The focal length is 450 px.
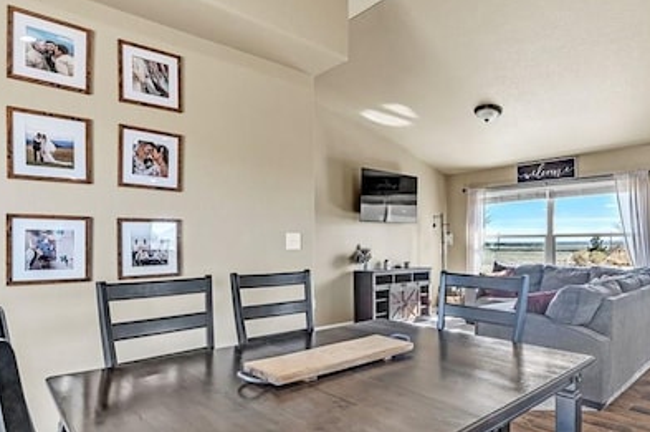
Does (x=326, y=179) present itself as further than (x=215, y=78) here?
Yes

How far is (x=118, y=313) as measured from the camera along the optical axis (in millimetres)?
2418

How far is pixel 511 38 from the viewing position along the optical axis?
145 inches

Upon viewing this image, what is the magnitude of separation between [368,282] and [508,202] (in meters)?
2.76

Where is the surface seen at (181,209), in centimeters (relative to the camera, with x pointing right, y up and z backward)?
(-84, 3, -267)

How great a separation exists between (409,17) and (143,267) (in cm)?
277

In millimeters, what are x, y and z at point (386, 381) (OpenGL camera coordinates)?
(193, -516, -1357)

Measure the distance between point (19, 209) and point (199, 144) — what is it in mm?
983

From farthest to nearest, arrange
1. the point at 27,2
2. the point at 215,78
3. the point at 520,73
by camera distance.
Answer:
the point at 520,73, the point at 215,78, the point at 27,2

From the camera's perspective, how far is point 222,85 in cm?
286

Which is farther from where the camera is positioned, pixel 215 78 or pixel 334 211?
pixel 334 211

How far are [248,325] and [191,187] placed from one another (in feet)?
3.22

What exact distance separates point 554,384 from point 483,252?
600cm

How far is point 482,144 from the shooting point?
593 cm

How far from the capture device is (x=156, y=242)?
8.44ft

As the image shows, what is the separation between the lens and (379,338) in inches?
71.5

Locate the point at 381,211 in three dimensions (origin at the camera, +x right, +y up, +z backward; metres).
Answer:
(0.78, 0.06, -5.99)

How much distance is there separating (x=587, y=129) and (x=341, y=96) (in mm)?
2898

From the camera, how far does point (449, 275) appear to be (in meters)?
2.25

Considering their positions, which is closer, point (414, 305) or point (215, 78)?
point (215, 78)

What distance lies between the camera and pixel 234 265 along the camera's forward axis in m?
2.86

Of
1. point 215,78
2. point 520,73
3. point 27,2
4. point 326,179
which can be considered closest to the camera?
point 27,2

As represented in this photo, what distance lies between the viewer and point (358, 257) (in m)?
5.99
